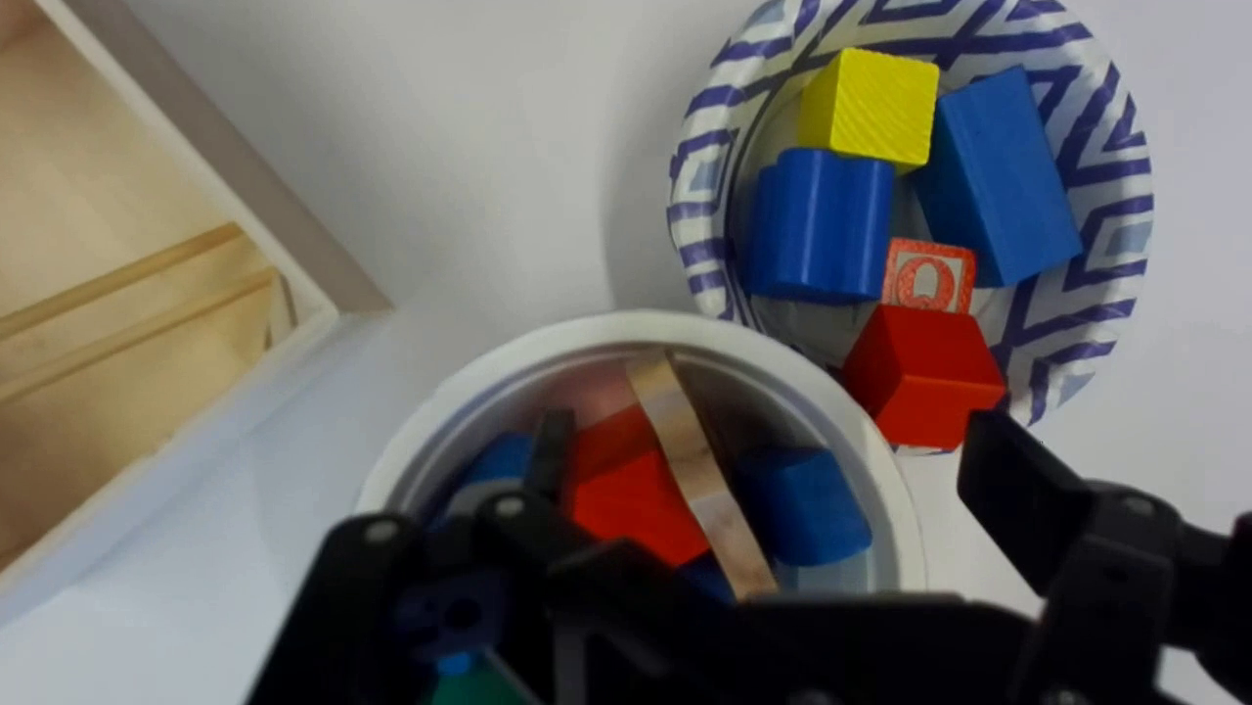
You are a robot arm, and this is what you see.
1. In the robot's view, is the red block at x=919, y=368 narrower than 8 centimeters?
Yes
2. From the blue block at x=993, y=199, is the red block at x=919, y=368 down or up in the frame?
Down
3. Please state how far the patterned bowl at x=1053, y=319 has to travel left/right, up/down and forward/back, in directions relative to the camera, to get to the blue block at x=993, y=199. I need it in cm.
2.9 centimeters left, then 3.5 centimeters up, then 1.9 centimeters back
